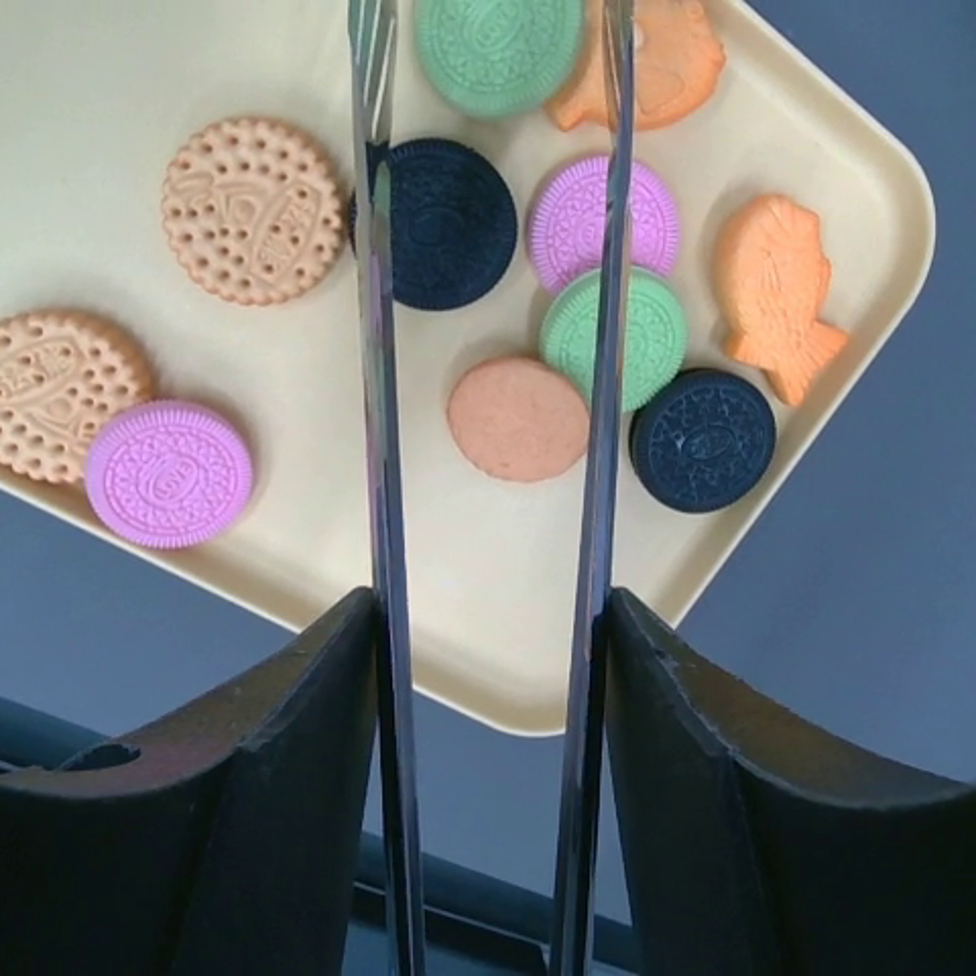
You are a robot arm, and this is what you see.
Operator: Moving the green cookie at pixel (x=657, y=320) horizontally to reach the round orange cookie at pixel (x=251, y=192): right or left?
Robot: left
Operator: Should a helper move the tray at pixel (x=25, y=127) left or right, as seen here, to put it in line with the gripper?
Robot: right
Operator: Does the tray at pixel (x=25, y=127) need to move down or up in the image so that it reaches the green cookie at pixel (x=657, y=320)?
Robot: down
